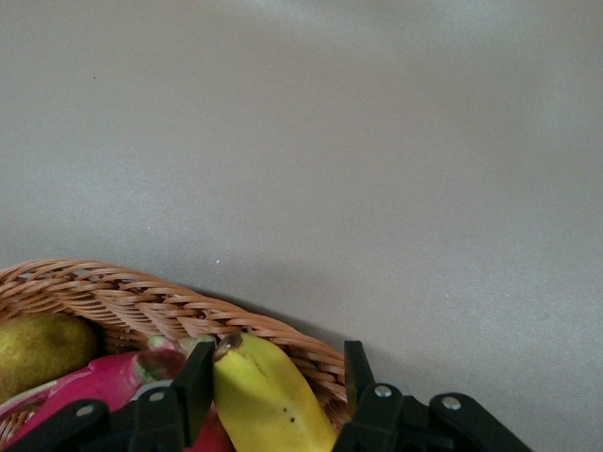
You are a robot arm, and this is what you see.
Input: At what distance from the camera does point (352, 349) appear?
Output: 5.8 inches
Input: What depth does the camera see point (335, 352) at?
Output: 6.7 inches
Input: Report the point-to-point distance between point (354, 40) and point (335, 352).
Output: 8.6 inches
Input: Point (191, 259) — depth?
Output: 9.9 inches
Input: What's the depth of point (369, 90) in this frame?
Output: 10.1 inches
